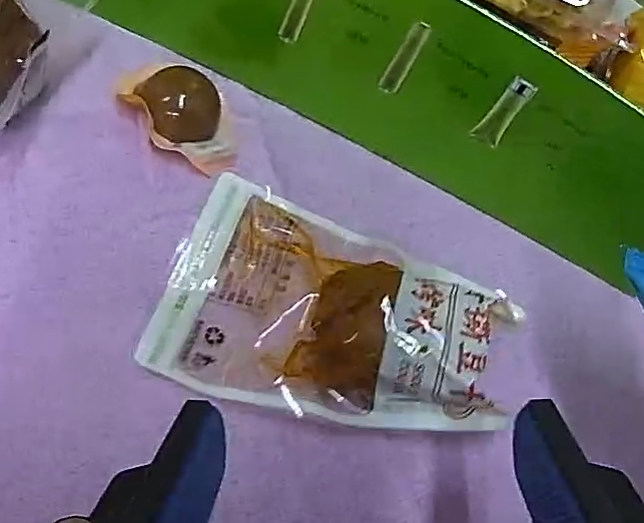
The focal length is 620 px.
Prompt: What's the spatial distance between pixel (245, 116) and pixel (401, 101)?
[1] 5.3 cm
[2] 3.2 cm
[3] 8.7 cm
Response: 1

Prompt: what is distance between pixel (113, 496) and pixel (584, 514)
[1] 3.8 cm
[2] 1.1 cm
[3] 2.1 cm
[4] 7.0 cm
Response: 4

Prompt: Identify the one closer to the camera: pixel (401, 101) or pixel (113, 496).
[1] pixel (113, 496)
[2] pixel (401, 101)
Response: 1

